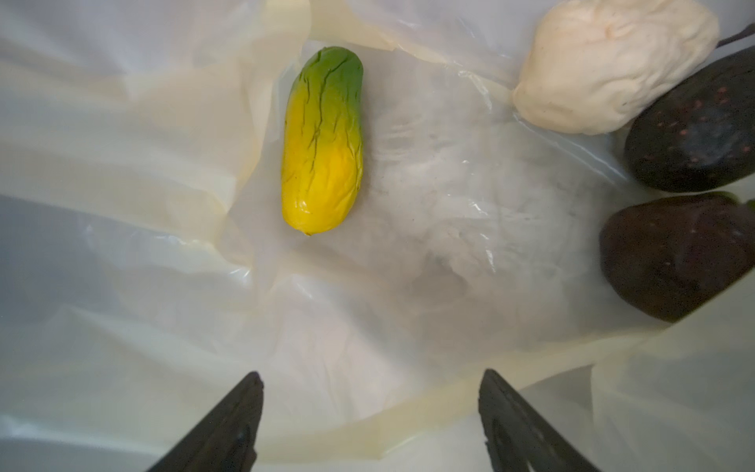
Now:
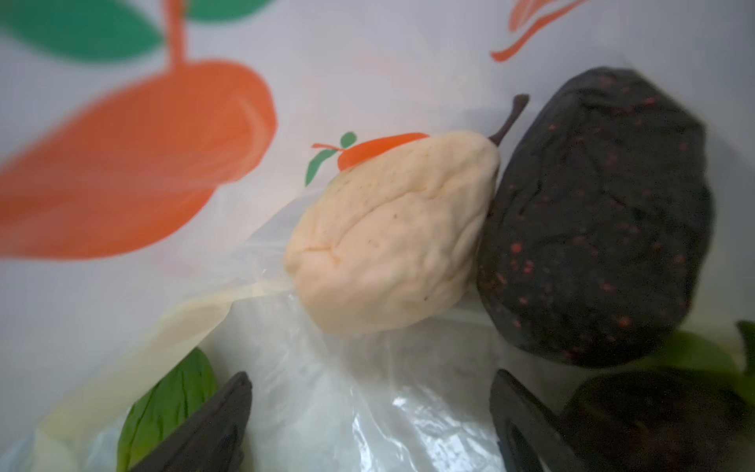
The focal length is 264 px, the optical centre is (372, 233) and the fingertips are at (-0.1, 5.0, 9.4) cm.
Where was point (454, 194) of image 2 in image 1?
[687, 50]
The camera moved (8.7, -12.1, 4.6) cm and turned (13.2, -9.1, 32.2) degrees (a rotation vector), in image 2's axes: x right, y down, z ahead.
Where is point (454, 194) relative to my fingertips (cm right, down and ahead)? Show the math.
Match in image 1: (687, 50)
Lens distortion: small
Without the rotation = (687, 50) rotated by (-13.2, 9.1, -32.2) degrees = (589, -33)
Disparity in y = -33 - 194 = -227 px
Pixels from centre = -33 - 233 = -266 px
Depth = (focal length * move down - pixels from centre * move ahead) / disparity = (264 * (-12.1) - (-266) * 4.6) / (-227) = (-3194.4 - (-1223.6)) / (-227) = -1970.8 / (-227) = 8.7 cm
Right of the camera = (x - centre x) * depth / focal length = (454 - 372) * 8.7 / 264 = 2.7 cm
Down from the camera = (y - centre y) * depth / focal length = (194 - 233) * 8.7 / 264 = -1.3 cm
Offset = (right, down, depth) - fingertips = (2.7, -1.3, 8.7) - (-0.1, 5.0, 9.4) = (2.8, -6.3, -0.7) cm
Between the fingers? no
